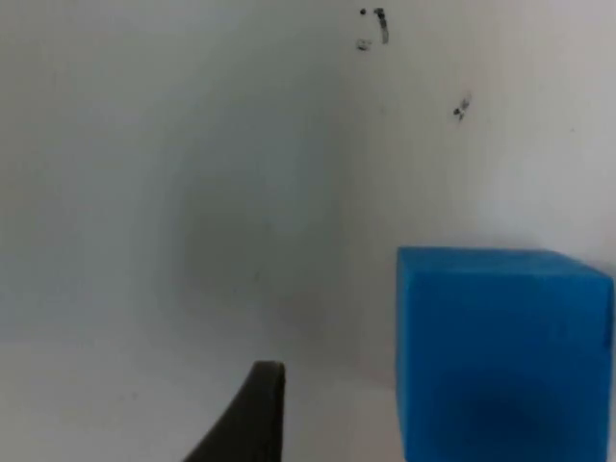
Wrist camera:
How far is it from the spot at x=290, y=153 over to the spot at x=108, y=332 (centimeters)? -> 9.1 centimeters.
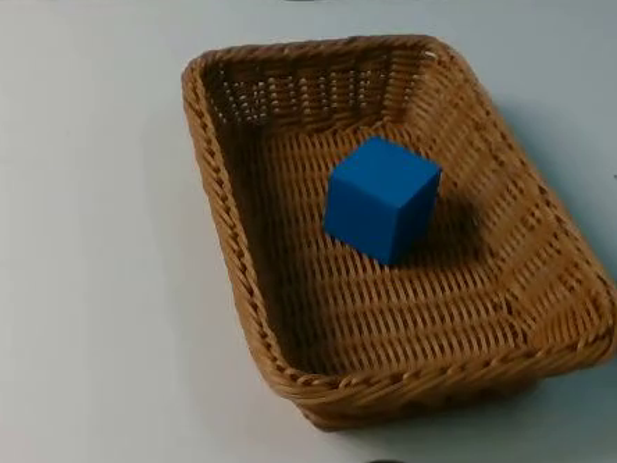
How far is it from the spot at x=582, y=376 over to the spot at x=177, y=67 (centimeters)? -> 39.7 centimeters.
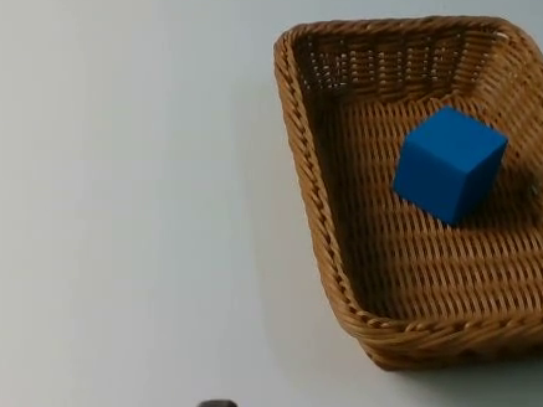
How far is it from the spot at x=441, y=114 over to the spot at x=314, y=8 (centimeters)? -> 25.6 centimeters.
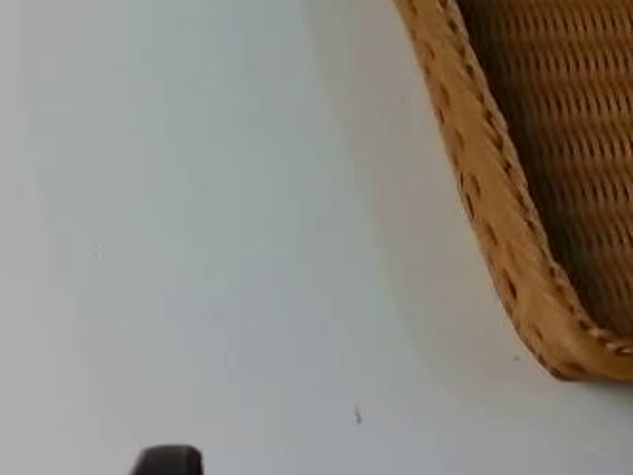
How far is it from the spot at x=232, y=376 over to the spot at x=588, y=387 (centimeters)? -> 15.5 centimeters.
